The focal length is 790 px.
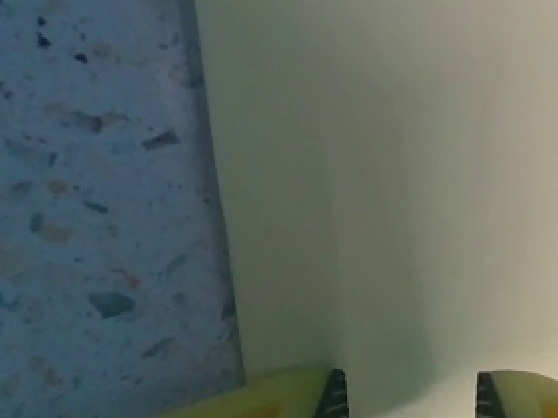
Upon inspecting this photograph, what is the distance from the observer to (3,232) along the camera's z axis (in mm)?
81

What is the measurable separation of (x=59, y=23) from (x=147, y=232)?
2.3 centimetres

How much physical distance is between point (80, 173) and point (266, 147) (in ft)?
0.062

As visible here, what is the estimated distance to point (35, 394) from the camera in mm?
87

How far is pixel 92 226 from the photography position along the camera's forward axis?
8.3 cm

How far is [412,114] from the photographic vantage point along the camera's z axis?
0.089 meters

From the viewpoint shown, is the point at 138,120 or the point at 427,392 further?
the point at 427,392

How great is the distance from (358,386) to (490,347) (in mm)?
18

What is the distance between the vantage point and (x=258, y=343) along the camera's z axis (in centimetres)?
9.2

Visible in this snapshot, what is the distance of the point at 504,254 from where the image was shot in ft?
0.324

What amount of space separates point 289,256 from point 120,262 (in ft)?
0.059

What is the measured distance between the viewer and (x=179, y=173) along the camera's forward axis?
0.084 meters

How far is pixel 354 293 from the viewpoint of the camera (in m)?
0.094

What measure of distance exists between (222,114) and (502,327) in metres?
0.047

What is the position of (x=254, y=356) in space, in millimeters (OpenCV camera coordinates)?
(-2, 16, 93)

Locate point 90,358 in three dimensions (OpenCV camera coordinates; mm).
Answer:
(-19, 15, 87)

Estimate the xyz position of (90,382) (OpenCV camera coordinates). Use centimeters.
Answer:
(-1.9, 1.8, 8.8)

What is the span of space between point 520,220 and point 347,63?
0.104ft

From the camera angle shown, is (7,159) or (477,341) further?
(477,341)

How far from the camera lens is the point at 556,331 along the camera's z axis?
0.105 meters
